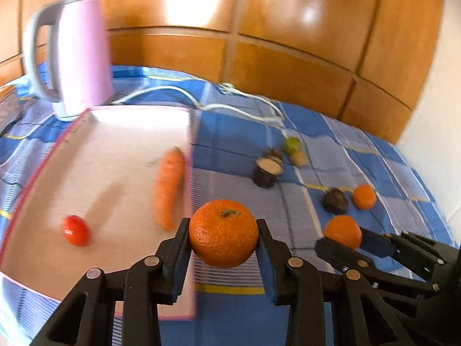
If the image is read out row by row starting from the top, is the small red tomato at (x=75, y=228) reached before the carrot? no
Reading the image from its right edge, does the carrot come later than the pink kettle? no
If a zoomed-in crop is centered on the pink kettle and I want it on the carrot instead, which way do I slide the crop, left or right? right
If someone said the carrot is farther from the camera than the small red tomato at (x=75, y=228), would they be wrong or right? right
